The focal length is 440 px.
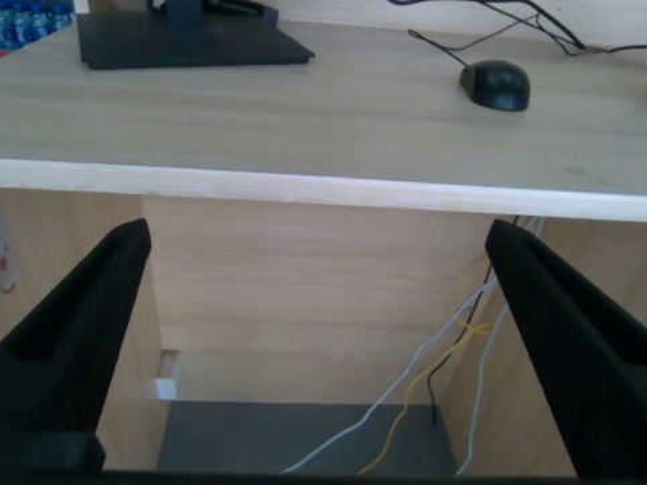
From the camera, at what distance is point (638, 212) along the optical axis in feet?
0.946

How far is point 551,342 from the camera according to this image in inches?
4.12

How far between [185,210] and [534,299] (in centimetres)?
68.8

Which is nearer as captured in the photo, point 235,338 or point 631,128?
point 631,128

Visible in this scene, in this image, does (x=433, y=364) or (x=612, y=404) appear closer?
(x=612, y=404)

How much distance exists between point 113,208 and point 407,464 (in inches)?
33.82

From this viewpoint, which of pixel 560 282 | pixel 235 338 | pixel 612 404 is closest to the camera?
pixel 612 404

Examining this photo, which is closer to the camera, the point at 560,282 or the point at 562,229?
the point at 560,282

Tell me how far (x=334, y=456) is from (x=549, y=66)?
87.8cm

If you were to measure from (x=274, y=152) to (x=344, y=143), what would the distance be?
0.170 ft

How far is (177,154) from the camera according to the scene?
0.257 meters

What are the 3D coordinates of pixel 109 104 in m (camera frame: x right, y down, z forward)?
(-0.157, -0.102, 0.312)

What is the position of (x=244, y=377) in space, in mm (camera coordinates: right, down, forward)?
(-191, 326, 1037)

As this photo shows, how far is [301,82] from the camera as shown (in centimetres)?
39.5

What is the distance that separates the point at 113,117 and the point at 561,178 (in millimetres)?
298

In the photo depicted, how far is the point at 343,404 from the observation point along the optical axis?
1101mm

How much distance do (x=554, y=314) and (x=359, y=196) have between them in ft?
0.536

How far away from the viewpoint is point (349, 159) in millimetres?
279

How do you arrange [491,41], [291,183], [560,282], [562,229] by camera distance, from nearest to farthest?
1. [560,282]
2. [291,183]
3. [491,41]
4. [562,229]

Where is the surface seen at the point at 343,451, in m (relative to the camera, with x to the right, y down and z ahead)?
(0.044, 0.489, 1.018)

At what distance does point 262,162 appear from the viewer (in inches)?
10.26

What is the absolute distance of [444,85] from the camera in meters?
0.431

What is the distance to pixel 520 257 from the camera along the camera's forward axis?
12.1 cm
